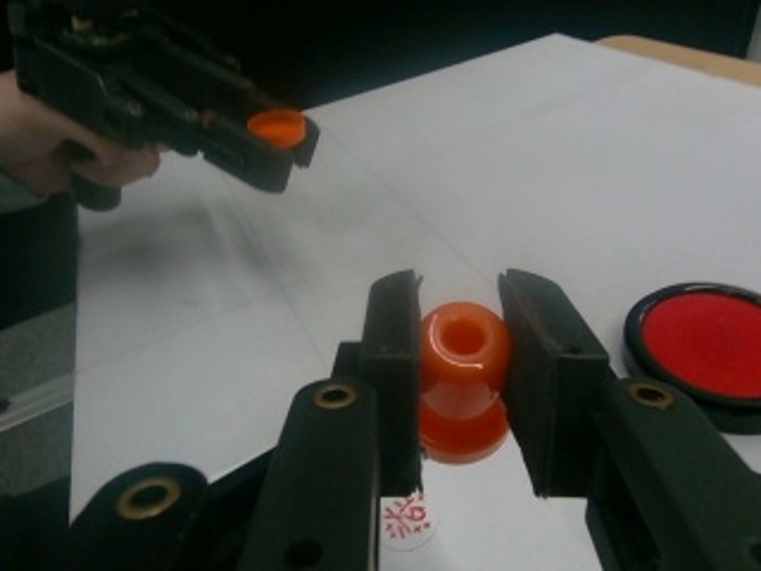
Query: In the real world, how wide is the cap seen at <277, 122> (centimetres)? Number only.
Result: 2.6
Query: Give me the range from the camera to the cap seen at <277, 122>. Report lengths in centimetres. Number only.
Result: 24.5
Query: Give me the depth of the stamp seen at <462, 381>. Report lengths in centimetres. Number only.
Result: 8.4
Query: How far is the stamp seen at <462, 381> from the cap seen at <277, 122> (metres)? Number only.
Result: 0.199
